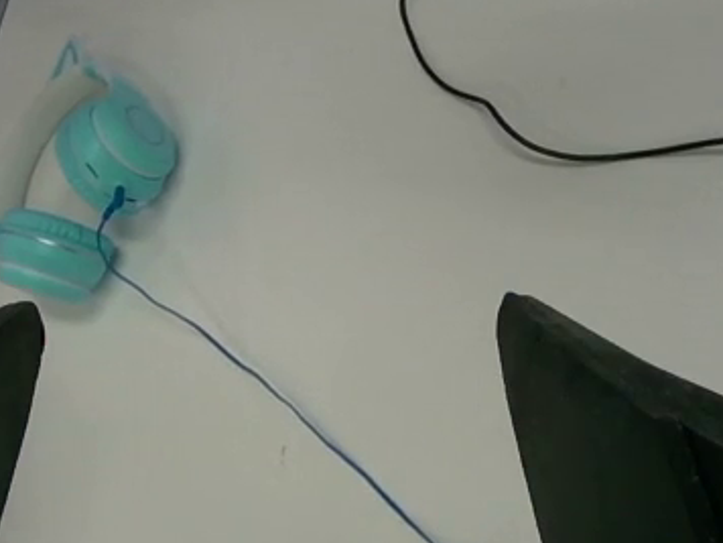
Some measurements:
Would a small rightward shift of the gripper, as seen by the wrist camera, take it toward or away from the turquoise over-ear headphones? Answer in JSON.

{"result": "away from"}

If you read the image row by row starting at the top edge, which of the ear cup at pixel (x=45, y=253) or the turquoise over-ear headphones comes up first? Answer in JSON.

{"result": "the turquoise over-ear headphones"}

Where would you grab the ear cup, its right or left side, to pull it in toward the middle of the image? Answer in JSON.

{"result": "right"}

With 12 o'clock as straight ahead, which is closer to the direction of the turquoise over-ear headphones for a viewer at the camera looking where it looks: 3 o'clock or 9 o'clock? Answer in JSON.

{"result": "9 o'clock"}

